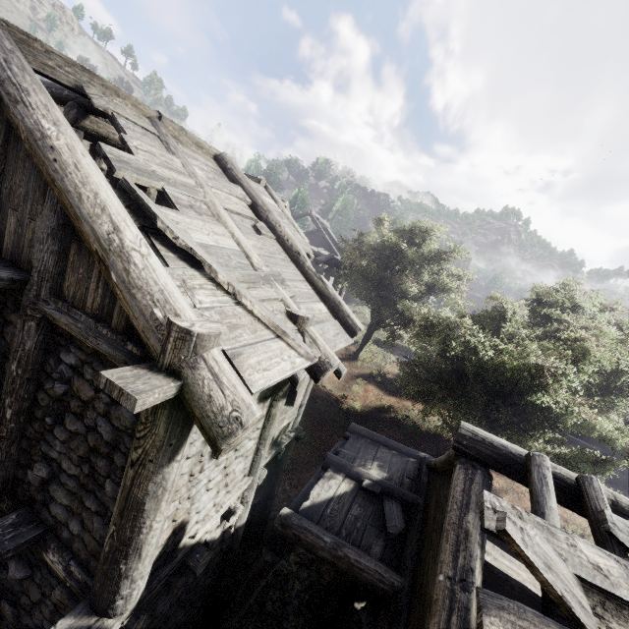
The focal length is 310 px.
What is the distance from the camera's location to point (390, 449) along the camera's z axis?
30.5 ft

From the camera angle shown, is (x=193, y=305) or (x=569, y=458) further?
(x=569, y=458)

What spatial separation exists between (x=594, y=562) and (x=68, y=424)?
583 centimetres

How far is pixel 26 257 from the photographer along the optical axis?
423 cm

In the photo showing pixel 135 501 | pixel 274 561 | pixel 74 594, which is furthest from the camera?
pixel 274 561

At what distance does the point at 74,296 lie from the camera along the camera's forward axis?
388 cm

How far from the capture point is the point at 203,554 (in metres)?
4.50

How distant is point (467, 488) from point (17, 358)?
6.01m

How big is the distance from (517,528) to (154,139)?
26.2 ft

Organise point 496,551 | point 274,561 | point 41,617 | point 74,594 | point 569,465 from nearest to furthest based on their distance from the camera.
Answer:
point 74,594 < point 41,617 < point 274,561 < point 496,551 < point 569,465

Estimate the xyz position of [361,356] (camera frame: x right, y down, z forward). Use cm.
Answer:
(312, 279, 2102)

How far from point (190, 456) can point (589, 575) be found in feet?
13.8

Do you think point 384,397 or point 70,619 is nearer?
point 70,619

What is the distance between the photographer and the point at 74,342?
3.90 meters

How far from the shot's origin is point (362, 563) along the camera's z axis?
17.1ft

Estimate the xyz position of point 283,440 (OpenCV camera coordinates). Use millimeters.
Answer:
(-735, 2998, 7465)

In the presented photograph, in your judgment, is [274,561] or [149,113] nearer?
[274,561]

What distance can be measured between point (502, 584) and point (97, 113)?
13074 mm

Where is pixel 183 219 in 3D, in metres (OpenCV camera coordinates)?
(-2.06, -1.49, 4.94)

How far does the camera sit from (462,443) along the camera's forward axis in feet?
14.3

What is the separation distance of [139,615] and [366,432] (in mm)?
7041

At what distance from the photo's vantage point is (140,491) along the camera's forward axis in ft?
10.7

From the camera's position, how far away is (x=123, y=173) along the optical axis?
4598 mm
